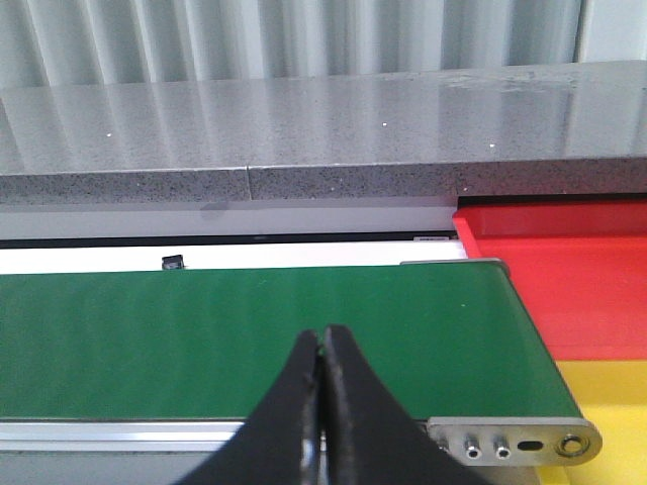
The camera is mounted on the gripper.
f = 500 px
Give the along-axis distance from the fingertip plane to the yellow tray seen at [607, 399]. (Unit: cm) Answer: 17.2 centimetres
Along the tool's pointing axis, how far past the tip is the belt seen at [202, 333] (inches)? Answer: 6.9 inches
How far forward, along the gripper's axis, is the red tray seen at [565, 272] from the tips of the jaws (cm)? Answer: 33.4 centimetres
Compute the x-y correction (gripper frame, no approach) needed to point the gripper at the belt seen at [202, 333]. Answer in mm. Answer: left 79 millimetres, down 102 millimetres
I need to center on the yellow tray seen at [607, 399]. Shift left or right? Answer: right
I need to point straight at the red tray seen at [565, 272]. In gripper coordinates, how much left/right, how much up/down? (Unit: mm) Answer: right 226 millimetres, down 132 millimetres
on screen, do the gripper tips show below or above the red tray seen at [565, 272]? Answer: below
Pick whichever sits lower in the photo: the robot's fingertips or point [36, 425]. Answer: point [36, 425]
